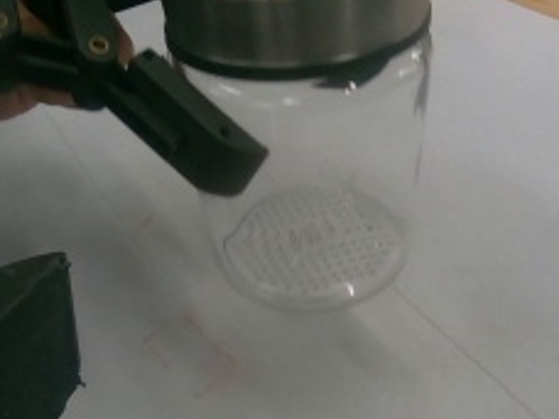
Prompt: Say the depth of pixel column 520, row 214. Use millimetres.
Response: 295 millimetres

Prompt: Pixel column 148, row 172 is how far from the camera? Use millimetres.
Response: 348 millimetres

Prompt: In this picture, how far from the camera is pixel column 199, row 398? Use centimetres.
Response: 23.2 centimetres

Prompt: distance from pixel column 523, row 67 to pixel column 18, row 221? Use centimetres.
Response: 36.8 centimetres

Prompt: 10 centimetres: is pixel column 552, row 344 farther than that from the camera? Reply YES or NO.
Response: YES

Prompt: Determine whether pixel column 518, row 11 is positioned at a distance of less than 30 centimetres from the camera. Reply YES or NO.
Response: NO

